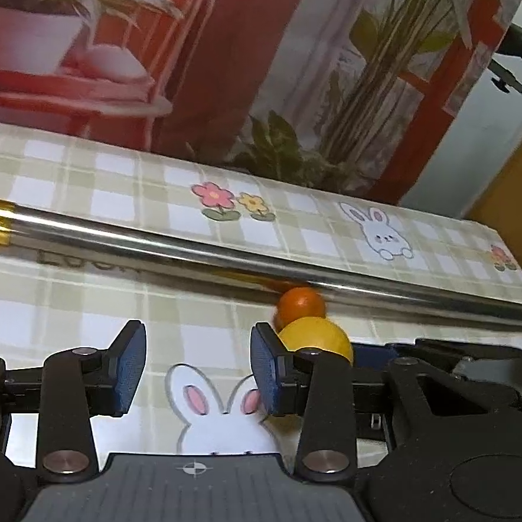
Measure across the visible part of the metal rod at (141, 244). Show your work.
Actual span: about 2.6 cm
Endpoints: (136, 268), (144, 231)
Span in pixels = sqrt((144 - 136)^2 + (268 - 231)^2) = 38 px
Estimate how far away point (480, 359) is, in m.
0.212
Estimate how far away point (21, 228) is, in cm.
27.5
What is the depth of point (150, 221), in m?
0.356
